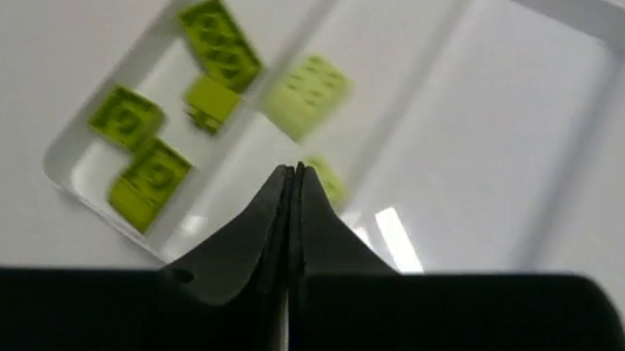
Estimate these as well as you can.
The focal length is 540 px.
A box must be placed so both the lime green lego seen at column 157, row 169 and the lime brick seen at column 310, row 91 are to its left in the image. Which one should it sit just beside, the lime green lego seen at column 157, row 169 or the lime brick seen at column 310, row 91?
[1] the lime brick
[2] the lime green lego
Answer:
[1]
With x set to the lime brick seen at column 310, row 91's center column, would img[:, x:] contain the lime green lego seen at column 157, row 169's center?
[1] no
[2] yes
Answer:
[1]
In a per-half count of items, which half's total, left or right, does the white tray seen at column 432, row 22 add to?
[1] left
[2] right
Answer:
[2]
